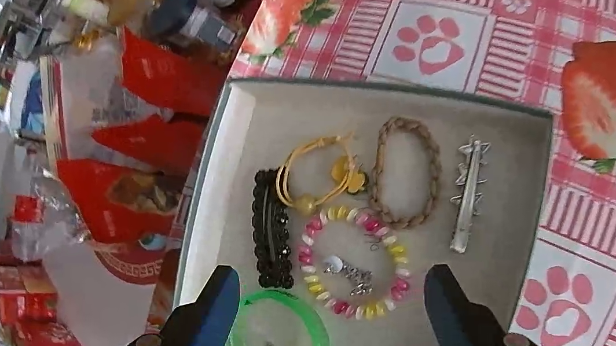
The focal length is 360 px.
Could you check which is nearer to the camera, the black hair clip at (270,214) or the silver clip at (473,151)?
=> Going with the silver clip.
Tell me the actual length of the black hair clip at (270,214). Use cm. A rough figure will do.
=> It comes to about 8 centimetres.
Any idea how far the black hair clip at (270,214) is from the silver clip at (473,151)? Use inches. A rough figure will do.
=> It comes to 5 inches.
